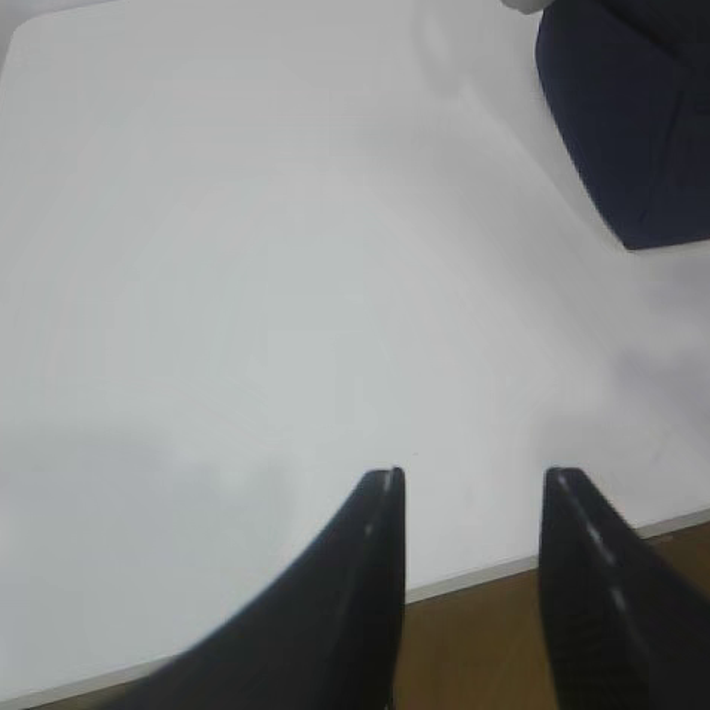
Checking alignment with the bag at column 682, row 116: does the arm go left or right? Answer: right
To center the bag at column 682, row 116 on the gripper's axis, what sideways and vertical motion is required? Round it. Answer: right by 0.11 metres / up by 0.04 metres
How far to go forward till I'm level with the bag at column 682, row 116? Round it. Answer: around 0.29 metres
